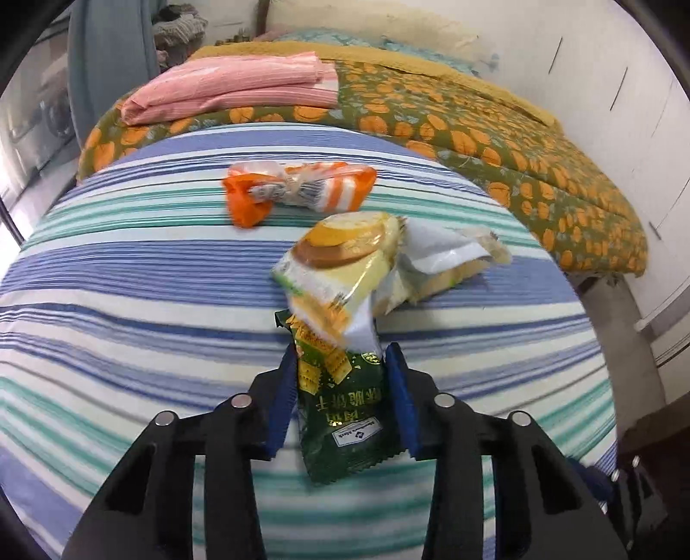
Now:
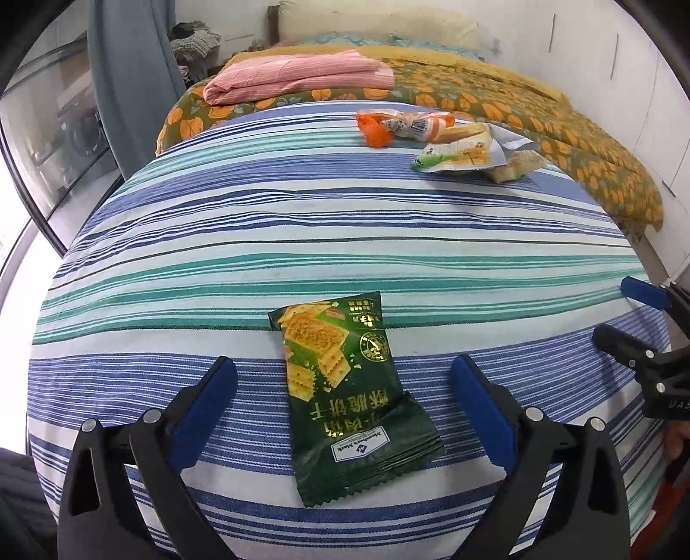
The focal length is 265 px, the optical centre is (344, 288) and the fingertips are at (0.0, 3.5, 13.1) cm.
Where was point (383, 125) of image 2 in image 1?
[251, 196]
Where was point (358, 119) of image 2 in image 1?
[225, 183]
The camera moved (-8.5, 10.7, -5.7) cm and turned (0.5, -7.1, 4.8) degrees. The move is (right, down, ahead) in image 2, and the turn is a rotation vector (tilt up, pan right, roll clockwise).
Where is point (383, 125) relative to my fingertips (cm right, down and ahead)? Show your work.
In image 1: (251, 196)
Lens distortion: too large to triangulate
Depth ~ 22.7 cm
Right of the camera ~ 3.9 cm
Down from the camera ~ -16.4 cm
Offset = (right, down, depth) - fingertips = (3.9, -16.4, 22.7) - (0.0, 3.5, 13.1) = (3.9, -19.9, 9.6) cm
Between the fingers? no
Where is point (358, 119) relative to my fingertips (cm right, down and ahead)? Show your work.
In image 1: (225, 183)
Lens distortion: too large to triangulate
Depth ~ 23.1 cm
Right of the camera ~ 1.4 cm
Down from the camera ~ -17.3 cm
Offset = (right, down, depth) - fingertips = (1.4, -17.3, 23.1) - (0.0, 3.5, 13.1) = (1.4, -20.8, 10.0) cm
Between the fingers? no
